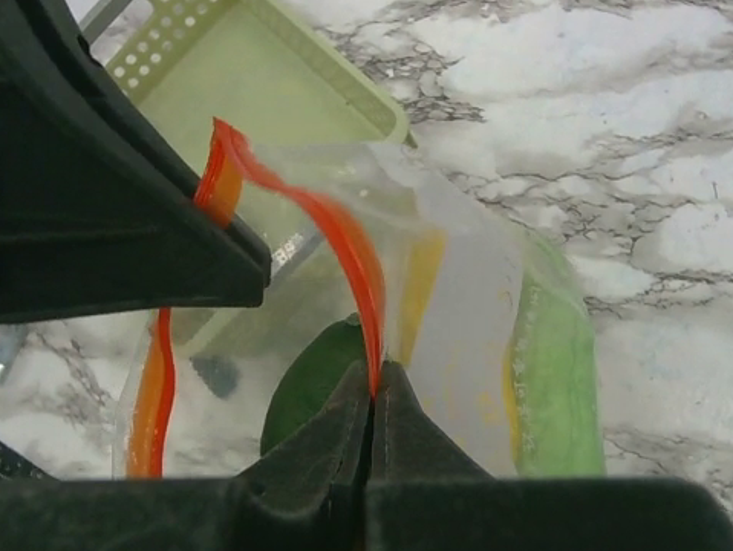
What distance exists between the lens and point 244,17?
54.1 centimetres

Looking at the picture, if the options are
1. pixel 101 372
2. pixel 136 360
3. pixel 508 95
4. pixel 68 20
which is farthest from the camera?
pixel 101 372

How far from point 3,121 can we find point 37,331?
0.456 metres

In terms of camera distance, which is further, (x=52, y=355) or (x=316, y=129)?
(x=52, y=355)

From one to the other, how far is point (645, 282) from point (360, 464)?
1.063 ft

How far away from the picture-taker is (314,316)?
17.33 inches

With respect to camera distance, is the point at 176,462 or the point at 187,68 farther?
the point at 187,68

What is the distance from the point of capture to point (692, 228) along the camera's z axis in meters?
0.357

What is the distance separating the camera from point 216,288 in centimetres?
18.2

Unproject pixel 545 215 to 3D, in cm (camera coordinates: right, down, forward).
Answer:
(11.9, -4.0, 39.5)

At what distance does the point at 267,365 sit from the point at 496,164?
21.9cm

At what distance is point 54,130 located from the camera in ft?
0.489

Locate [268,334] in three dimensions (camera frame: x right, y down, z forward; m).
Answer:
(-0.070, 0.043, 0.437)

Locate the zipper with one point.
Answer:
[346, 253]

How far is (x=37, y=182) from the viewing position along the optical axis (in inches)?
6.12

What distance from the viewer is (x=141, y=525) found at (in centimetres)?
3.3

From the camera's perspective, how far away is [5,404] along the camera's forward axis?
1.755 ft

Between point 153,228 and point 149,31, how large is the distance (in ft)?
1.387
